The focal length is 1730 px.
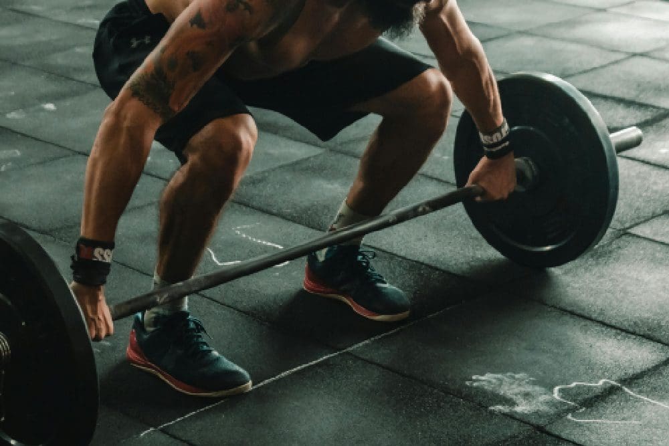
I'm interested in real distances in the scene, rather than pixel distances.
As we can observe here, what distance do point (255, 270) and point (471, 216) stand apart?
128 centimetres

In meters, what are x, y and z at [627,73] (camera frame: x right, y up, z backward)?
(1.28, 0.65, -7.55)

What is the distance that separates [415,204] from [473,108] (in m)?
0.29

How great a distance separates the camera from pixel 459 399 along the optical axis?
12.6 feet

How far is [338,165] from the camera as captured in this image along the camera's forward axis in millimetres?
6172

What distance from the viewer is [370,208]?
4.50 meters

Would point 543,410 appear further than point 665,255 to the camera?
No

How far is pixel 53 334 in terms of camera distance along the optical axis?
10.4 ft

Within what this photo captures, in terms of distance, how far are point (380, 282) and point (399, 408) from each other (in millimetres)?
759

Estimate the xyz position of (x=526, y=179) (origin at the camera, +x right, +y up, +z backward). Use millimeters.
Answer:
(522, 119, -4715)

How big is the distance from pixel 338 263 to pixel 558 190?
64 cm

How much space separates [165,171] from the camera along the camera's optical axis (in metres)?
6.12

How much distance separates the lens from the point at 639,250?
5.02 meters

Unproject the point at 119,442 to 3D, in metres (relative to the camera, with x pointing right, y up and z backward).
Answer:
(-0.45, -0.46, -3.61)

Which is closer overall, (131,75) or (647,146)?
(131,75)

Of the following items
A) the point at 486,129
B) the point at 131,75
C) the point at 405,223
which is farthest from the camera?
the point at 405,223

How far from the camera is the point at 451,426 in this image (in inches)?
145

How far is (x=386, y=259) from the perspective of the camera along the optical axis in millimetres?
4997

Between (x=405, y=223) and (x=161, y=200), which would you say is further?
(x=405, y=223)

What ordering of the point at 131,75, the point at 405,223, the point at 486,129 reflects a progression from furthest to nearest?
the point at 405,223, the point at 486,129, the point at 131,75

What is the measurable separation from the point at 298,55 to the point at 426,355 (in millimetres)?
822

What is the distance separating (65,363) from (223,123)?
74 centimetres

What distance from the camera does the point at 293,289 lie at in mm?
4695
